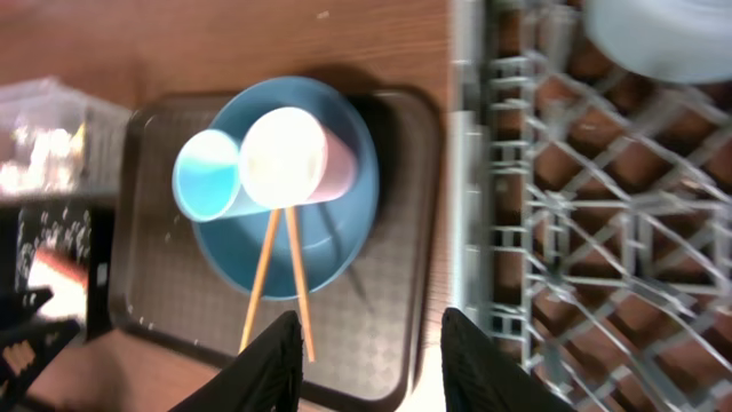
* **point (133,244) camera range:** 0.479 m.
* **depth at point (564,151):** 0.283 m.
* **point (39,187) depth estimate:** 0.491 m.
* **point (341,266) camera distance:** 0.308 m.
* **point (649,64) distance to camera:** 0.213 m.
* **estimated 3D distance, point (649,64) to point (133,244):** 0.551 m.
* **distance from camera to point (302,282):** 0.311 m.
